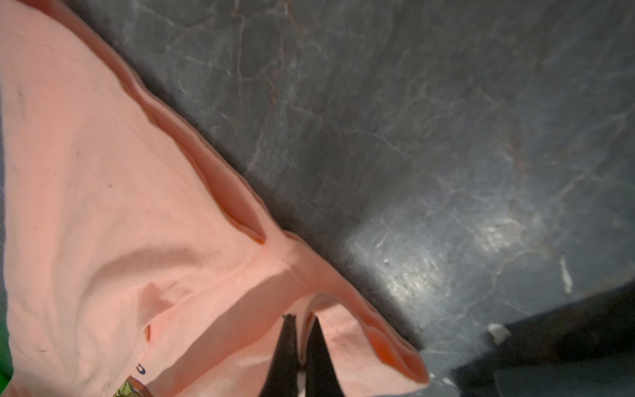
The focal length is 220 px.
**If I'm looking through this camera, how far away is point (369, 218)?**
9.4 centimetres

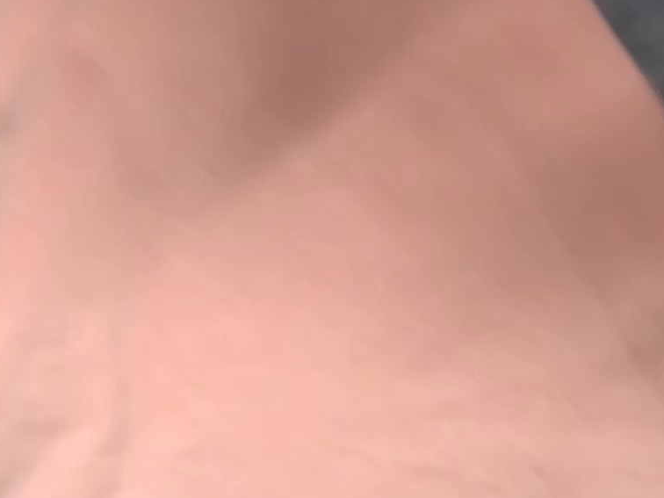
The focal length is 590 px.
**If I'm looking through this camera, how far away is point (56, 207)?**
16.8 centimetres

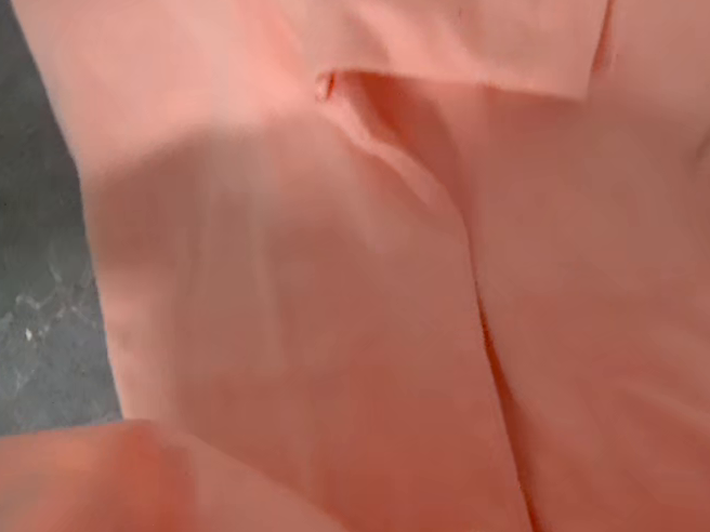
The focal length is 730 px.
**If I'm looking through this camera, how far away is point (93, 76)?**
22.1 centimetres

